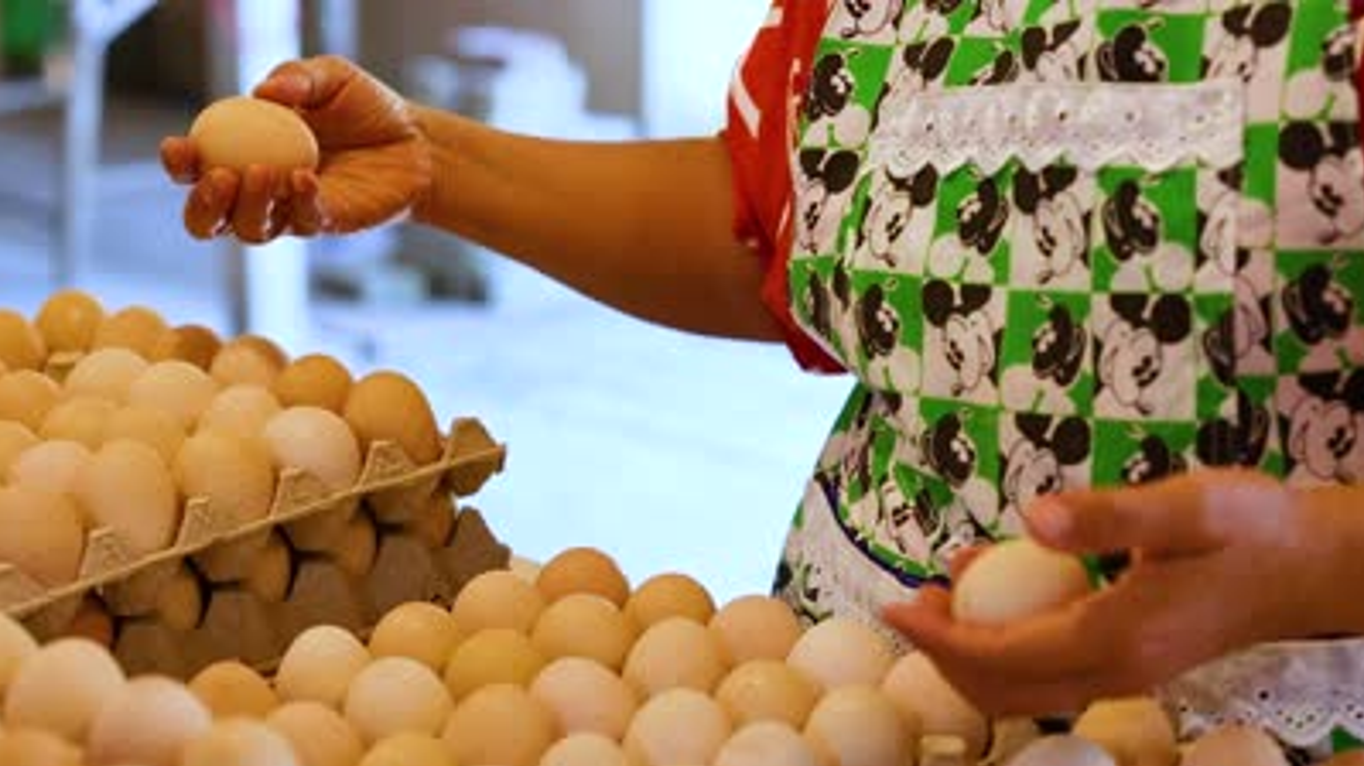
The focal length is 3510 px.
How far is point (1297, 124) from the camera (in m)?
1.355
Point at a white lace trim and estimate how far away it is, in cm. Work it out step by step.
Location: (1061, 128)
Opposite edges: (873, 135), (1242, 121)
Size in the image = √((1242 - 873)² + (135 - 121)²) = 369 px
True size ≈ 15.0 cm
Depth = focal length × true size / size in the image = 3510 × 15.0 / 369 = 142.7 cm
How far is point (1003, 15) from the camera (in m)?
1.473
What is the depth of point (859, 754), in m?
1.319
